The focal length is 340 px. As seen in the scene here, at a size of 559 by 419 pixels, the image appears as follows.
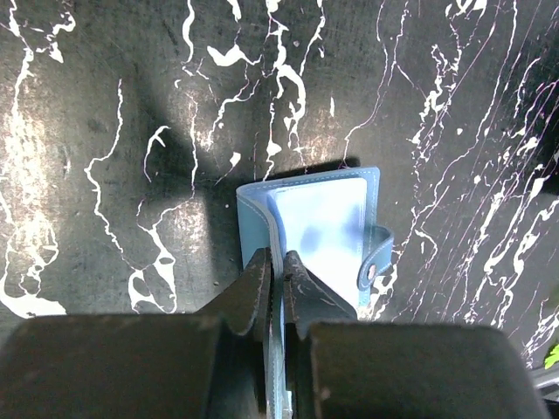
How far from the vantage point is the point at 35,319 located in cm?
3.4

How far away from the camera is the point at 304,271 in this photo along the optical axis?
118mm

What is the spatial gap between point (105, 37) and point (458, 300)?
333mm

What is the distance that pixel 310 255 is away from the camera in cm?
20.7

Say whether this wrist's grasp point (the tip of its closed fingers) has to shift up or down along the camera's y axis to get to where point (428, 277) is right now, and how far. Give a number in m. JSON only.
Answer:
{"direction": "down", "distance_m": 0.034}

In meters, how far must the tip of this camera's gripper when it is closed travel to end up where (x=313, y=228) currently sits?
0.057

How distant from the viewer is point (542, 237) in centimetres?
32.9

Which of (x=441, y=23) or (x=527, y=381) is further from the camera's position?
(x=441, y=23)

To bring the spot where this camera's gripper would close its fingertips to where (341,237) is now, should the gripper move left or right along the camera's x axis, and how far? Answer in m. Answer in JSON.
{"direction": "right", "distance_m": 0.039}

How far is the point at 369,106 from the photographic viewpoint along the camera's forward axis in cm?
19.2

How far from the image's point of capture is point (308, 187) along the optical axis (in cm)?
19.3

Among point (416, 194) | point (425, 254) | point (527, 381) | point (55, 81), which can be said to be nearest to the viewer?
point (527, 381)

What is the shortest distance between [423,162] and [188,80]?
15.8cm

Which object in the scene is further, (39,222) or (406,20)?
(406,20)

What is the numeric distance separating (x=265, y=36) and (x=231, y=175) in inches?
2.68

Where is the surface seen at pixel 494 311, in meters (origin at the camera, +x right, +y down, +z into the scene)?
(0.223, 0.103, 0.351)

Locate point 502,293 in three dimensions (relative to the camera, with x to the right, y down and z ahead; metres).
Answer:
(0.225, 0.082, 0.342)

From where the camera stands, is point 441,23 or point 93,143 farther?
point 441,23

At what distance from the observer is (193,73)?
0.493 feet

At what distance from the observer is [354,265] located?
8.66 inches

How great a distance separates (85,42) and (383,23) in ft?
0.460

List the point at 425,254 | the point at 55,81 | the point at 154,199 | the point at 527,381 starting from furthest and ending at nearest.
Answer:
the point at 425,254, the point at 154,199, the point at 55,81, the point at 527,381

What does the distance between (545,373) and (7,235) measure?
0.606 feet

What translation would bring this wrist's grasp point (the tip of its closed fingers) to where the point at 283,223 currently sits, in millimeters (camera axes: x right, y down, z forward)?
(3, -13, 44)

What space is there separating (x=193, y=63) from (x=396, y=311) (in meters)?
0.241

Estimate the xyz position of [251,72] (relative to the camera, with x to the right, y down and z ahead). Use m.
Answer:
(-0.014, -0.066, 0.160)

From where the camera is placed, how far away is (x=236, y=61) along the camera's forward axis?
155 millimetres
